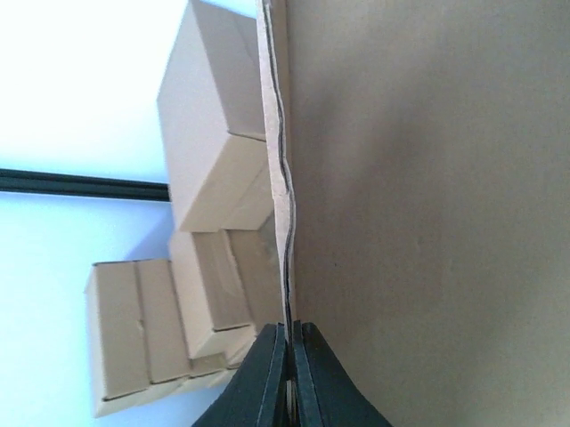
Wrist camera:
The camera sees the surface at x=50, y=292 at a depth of 55 centimetres.
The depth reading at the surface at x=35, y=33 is 45 centimetres.
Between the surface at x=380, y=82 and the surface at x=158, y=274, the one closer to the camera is the surface at x=380, y=82.
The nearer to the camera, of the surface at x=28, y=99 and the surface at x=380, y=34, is the surface at x=380, y=34.
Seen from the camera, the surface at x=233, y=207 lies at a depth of 46 centimetres.
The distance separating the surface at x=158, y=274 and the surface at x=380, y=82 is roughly 46 centimetres.
